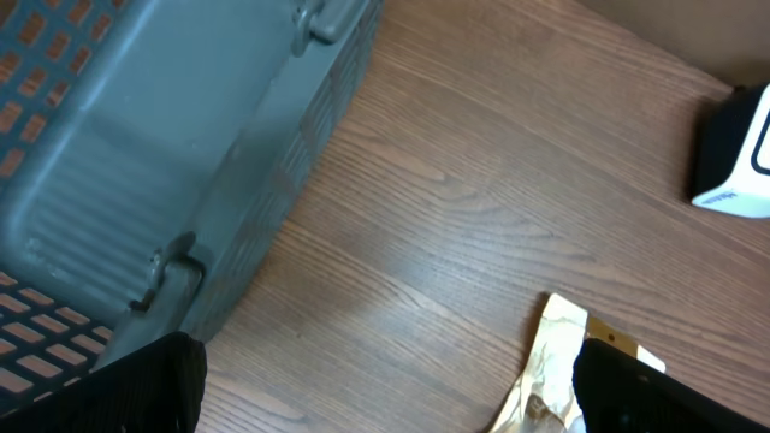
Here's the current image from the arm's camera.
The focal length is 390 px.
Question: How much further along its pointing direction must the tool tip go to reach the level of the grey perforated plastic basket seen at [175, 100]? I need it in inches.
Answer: ~13.4 inches

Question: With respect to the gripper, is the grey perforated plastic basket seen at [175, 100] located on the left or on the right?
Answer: left

